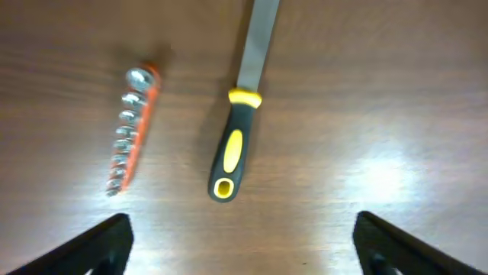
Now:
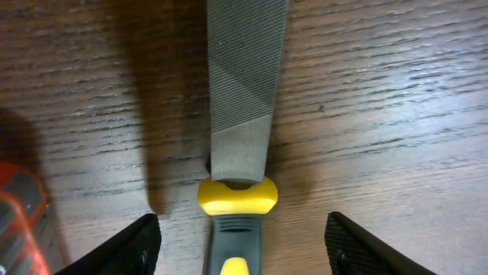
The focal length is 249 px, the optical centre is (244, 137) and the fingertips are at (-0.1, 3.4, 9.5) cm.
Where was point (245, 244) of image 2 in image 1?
[244, 122]
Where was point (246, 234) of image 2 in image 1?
[245, 116]
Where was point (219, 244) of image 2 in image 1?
[234, 120]
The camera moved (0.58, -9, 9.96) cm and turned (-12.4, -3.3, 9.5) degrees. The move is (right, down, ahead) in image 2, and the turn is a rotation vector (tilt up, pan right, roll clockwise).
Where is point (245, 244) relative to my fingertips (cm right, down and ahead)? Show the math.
Same point in image 1: (244, 122)
Lens distortion: small
Without the rotation = (244, 122) rotated by (12.4, 3.3, -9.5) degrees = (251, 65)
Parallax in y = 65 - 244 = -179 px
Pixels from centre = 65 - 137 = -72 px
Depth = (focal length * move down - pixels from centre * move ahead) / parallax = (249 * (-9) - (-72) * 9.96) / (-179) = (-2241 - (-717.12)) / (-179) = -1523.88 / (-179) = 8.5 cm
Right of the camera = (x - centre x) * depth / focal length = (245 - 244) * 8.5 / 249 = 0.0 cm
Down from the camera = (y - centre y) * depth / focal length = (244 - 137) * 8.5 / 249 = 3.7 cm
Offset = (right, down, depth) - fingertips = (0.0, 3.7, 8.5) - (-0.1, 3.4, 9.5) = (0.1, 0.3, -1.0) cm
Between the fingers? yes
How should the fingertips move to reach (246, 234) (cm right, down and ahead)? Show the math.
Same point in image 1: (245, 116)
Lens distortion: small
Without the rotation = (245, 116) rotated by (12.4, 3.3, -9.5) degrees = (251, 59)
Parallax in y = 59 - 234 = -175 px
Pixels from centre = 59 - 137 = -78 px
Depth = (focal length * move down - pixels from centre * move ahead) / parallax = (249 * (-9) - (-78) * 9.96) / (-175) = (-2241 - (-776.88)) / (-175) = -1464.12 / (-175) = 8.4 cm
Right of the camera = (x - centre x) * depth / focal length = (246 - 244) * 8.4 / 249 = 0.1 cm
Down from the camera = (y - centre y) * depth / focal length = (234 - 137) * 8.4 / 249 = 3.3 cm
Offset = (right, down, depth) - fingertips = (0.1, 3.3, 8.4) - (-0.1, 3.4, 9.5) = (0.2, -0.1, -1.1) cm
Between the fingers? yes
